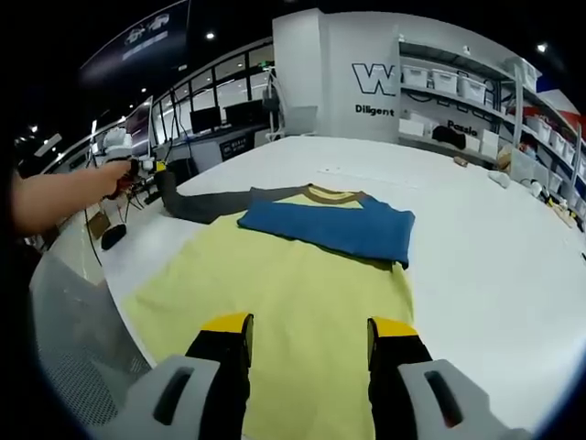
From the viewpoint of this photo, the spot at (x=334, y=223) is 12.3 in away.
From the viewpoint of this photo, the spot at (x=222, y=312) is 7.7 in away.
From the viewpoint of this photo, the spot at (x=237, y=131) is 81.5 in away.
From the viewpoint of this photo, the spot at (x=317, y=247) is 10.9 in away.
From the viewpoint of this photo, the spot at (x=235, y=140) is 82.5 in away.
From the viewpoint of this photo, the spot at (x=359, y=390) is 4.7 in away.
